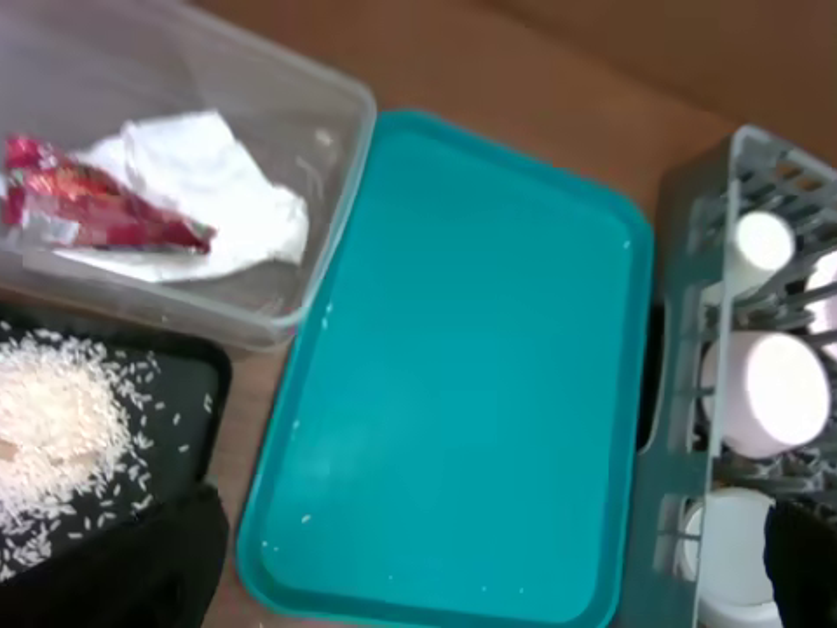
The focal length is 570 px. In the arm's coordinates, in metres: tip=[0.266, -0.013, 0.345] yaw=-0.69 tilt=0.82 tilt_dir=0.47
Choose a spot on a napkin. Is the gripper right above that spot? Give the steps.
Napkin: pixel (218, 192)
Where the gripper would land: (303, 482)
Gap right in the image ≈ -0.081 m
Gap up in the image ≈ 0.203 m
Image right, in the arm's axes = (cos(yaw), sin(yaw)) = (cos(-0.69), sin(-0.69)) = (0.771, -0.637)
Image up, in the arm's axes = (-sin(yaw), cos(yaw)) = (0.637, 0.771)
Move = gap right * image right + gap up * image up = -0.081 * (0.771, -0.637) + 0.203 * (0.637, 0.771) = (0.067, 0.208) m
Goal = tip + move = (0.266, -0.013) + (0.067, 0.208) = (0.333, 0.195) m
Length of the move = sqrt(0.067^2 + 0.208^2) = 0.219 m
Lined up (within 0.02 m)? 0.219 >= 0.02, so no
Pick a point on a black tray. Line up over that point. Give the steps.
Black tray: pixel (201, 370)
Where the gripper would land: (303, 482)
Gap right in the image ≈ -0.077 m
Gap up in the image ≈ 0.076 m
Image right, in the arm's axes = (cos(yaw), sin(yaw)) = (cos(-0.69), sin(-0.69)) = (0.771, -0.637)
Image up, in the arm's axes = (-sin(yaw), cos(yaw)) = (0.637, 0.771)
Move = gap right * image right + gap up * image up = -0.077 * (0.771, -0.637) + 0.076 * (0.637, 0.771) = (-0.011, 0.108) m
Goal = tip + move = (0.266, -0.013) + (-0.011, 0.108) = (0.255, 0.095) m
Length of the move = sqrt((-0.011)^2 + 0.108^2) = 0.109 m
Lined up before moving (within 0.02 m)? 0.109 >= 0.02, so no
